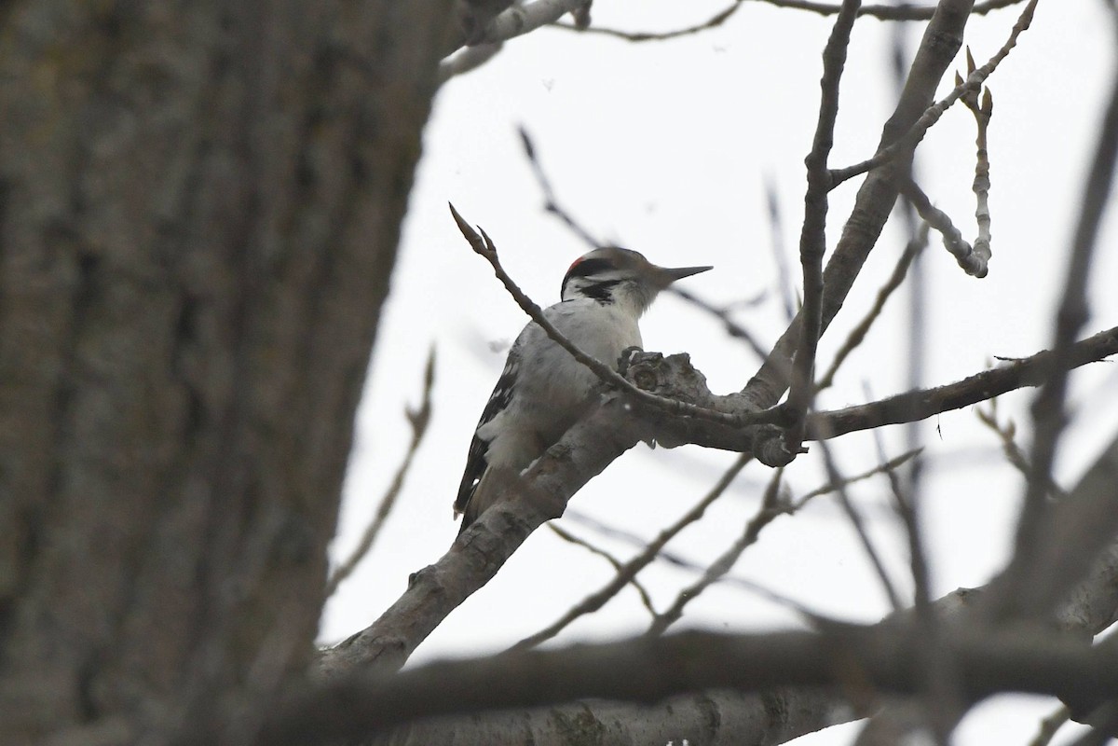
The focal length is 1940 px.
Operator: the depth at the bare branch near <392, 488>?
Robot: 38.8 inches
